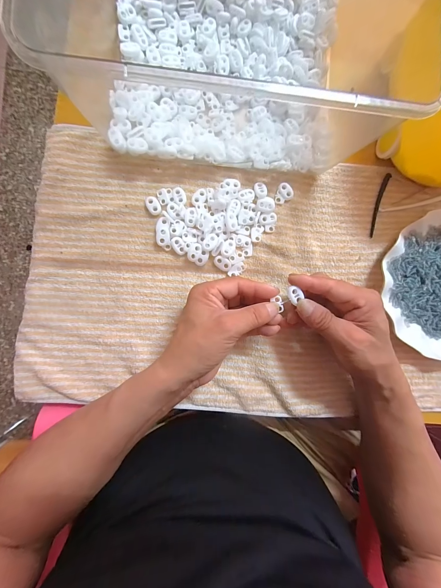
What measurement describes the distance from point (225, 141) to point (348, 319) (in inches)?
9.73

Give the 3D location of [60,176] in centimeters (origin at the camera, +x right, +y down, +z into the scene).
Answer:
(-18.6, -13.6, 28.9)

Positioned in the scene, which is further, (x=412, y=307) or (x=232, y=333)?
(x=412, y=307)

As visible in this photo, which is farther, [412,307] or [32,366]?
[412,307]

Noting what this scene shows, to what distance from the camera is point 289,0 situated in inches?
11.63

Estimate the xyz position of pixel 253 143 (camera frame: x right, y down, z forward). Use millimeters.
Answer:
(40, -181, 298)

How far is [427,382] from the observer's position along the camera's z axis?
33.3cm

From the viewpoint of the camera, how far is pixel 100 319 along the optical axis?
11.51 inches

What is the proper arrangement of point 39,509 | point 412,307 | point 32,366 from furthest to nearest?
point 412,307 > point 32,366 > point 39,509

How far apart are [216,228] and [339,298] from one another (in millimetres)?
157

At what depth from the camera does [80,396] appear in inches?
11.35

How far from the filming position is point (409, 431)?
0.850 ft

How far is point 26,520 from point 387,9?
673mm

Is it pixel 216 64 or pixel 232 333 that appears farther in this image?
pixel 216 64

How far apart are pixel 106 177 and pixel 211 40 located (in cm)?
20.5

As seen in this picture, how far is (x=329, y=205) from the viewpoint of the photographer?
321 mm

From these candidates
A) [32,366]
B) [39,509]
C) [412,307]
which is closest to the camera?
[39,509]

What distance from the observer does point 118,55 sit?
0.283m

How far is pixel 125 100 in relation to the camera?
0.274 meters

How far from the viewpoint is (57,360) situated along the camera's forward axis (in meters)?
0.287

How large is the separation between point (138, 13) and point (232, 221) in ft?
0.859

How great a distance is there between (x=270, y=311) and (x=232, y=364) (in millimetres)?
98

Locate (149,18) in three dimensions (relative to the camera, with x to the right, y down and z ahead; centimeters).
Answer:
(-8.3, -32.2, 29.0)
